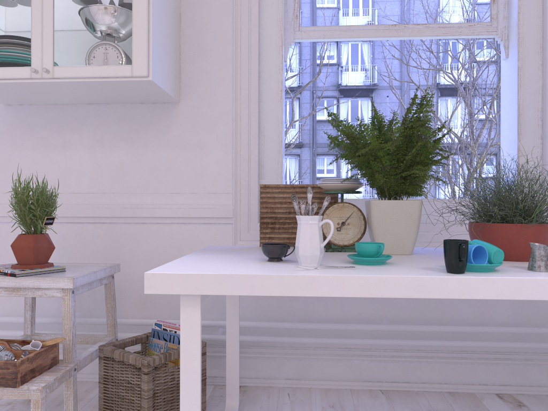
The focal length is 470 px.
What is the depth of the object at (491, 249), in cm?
117.0
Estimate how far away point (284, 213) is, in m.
1.78
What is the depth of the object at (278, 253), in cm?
133.8
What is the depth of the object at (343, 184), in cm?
168.4
